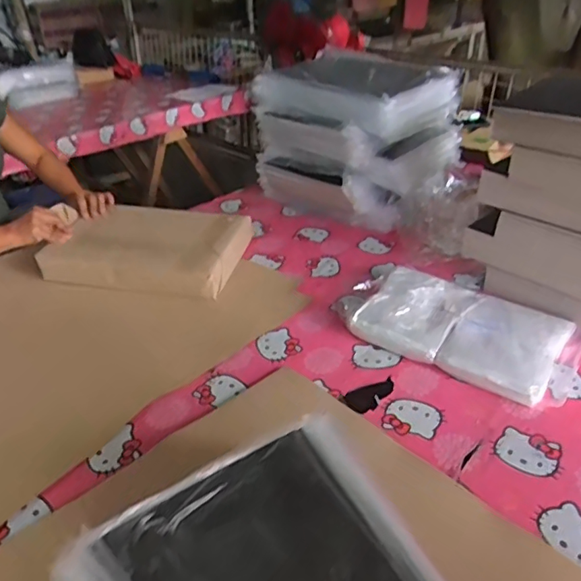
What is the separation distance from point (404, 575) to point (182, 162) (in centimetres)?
248.5

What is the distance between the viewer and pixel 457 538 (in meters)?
0.639

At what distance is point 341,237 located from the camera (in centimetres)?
127.1

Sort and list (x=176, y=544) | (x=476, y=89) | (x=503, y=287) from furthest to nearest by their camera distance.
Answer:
(x=476, y=89) → (x=503, y=287) → (x=176, y=544)

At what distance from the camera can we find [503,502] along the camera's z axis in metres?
0.664

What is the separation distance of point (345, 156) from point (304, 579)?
2.979ft

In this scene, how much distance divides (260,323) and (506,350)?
436 millimetres

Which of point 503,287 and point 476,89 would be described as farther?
point 476,89

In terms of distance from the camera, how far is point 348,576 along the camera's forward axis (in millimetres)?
471

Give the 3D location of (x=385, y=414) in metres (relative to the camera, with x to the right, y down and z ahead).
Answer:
(0.142, 0.186, 0.798)

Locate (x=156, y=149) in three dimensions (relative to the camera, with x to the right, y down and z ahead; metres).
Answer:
(-0.659, -0.692, 2.610)

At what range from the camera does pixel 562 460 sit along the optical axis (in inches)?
28.40

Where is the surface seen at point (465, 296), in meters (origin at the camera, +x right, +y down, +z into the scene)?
(0.329, 0.012, 1.001)

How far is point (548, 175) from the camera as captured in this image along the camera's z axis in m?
0.881

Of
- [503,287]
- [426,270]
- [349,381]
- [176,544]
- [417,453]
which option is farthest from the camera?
[426,270]

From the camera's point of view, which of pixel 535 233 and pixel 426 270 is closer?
pixel 535 233

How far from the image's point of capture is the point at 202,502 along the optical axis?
52.2 cm

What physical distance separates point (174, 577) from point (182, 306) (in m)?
0.627

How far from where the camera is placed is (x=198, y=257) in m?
1.084

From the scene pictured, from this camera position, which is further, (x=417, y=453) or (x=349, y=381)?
(x=349, y=381)

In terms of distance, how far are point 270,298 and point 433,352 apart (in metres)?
0.340

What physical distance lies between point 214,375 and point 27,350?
0.377 m

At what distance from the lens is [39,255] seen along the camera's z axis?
3.723ft
